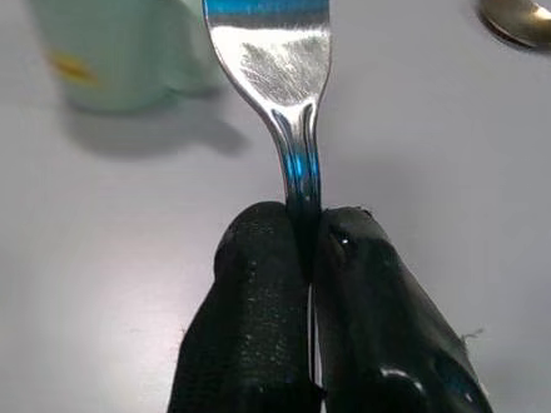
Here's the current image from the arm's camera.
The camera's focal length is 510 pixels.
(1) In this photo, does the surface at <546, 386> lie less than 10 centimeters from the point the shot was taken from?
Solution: no
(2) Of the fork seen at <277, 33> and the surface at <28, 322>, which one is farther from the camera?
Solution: surface at <28, 322>
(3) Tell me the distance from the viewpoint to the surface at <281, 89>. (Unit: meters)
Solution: 0.110
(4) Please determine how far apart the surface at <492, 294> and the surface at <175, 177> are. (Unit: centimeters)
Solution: 14.8
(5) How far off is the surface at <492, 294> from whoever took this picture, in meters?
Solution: 0.210
